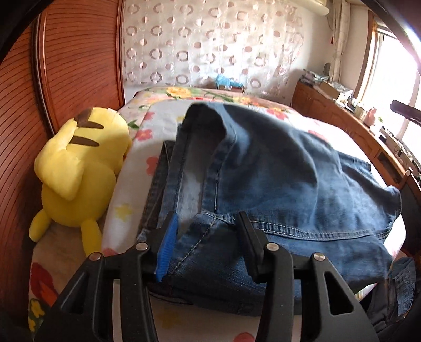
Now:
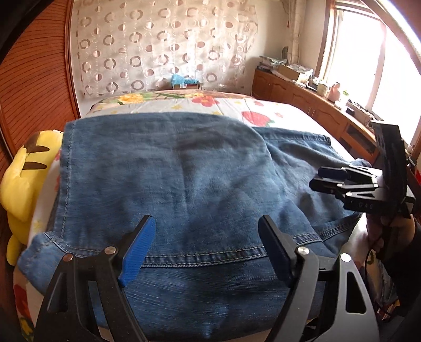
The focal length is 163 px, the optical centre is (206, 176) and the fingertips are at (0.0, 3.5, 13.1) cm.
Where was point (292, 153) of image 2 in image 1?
[348, 174]
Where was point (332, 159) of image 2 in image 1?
[374, 183]
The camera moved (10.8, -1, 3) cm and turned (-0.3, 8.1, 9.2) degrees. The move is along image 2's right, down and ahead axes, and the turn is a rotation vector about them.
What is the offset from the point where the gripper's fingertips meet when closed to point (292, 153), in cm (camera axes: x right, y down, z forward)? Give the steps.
In image 1: (348, 174)
Lens distortion: too large to triangulate
Depth by eye: about 24.7 cm
Right of the camera: about 14.6 cm
Down from the camera: about -3.9 cm
From the fingertips = (right, down, depth) - fingertips = (14.6, -3.9, 24.7) - (0.0, 3.5, 13.1) = (14.6, -7.4, 11.6) cm
Would the fingertips close on that exact spot? no
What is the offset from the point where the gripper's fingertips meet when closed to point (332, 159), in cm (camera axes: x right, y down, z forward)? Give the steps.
In image 1: (374, 183)
Lens distortion: too large to triangulate
Depth by eye: about 23.1 cm
Right of the camera: about 23.2 cm
Down from the camera: about -3.2 cm
From the fingertips = (right, down, depth) - fingertips = (23.2, -3.2, 23.1) - (0.0, 3.5, 13.1) = (23.2, -6.7, 10.0) cm
Would the fingertips close on that exact spot? no
